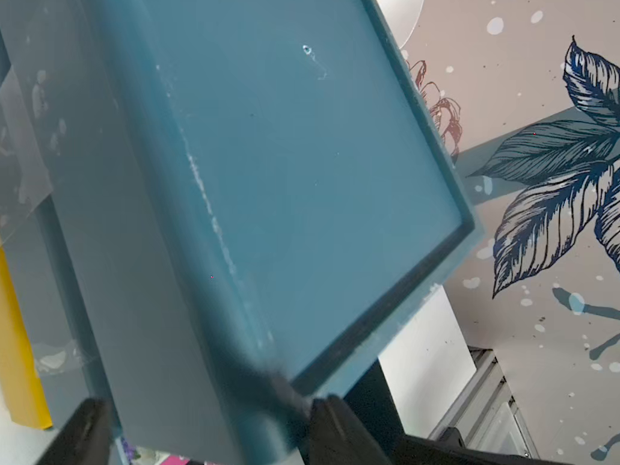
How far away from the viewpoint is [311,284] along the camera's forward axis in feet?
0.413

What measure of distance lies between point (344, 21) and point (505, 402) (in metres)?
0.735

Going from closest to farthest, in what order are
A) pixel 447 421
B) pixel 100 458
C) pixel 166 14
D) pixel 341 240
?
pixel 100 458, pixel 166 14, pixel 341 240, pixel 447 421

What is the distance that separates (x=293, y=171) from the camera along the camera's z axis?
0.444ft

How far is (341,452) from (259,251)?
1.86 inches

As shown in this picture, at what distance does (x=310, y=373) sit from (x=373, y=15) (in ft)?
0.590

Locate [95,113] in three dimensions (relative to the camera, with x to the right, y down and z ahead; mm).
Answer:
(-60, -31, 101)

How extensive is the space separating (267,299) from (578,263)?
724mm

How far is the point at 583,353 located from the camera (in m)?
0.744

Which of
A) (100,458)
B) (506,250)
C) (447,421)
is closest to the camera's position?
(100,458)

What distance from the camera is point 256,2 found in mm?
146

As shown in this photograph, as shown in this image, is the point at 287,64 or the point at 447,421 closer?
the point at 287,64

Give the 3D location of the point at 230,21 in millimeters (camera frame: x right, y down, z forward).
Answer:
(-27, -68, 131)

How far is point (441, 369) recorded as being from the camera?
0.653 m

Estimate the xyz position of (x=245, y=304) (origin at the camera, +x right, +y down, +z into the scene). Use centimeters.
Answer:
(-1.6, 1.6, 9.8)

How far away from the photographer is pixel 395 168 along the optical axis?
0.621ft

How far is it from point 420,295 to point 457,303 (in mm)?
699

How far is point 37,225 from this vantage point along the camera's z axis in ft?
0.456

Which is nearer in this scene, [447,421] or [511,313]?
[447,421]

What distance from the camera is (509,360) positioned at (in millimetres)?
804

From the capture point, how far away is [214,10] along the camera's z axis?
0.413 feet

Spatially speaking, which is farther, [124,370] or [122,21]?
[124,370]

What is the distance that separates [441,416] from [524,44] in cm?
52.2
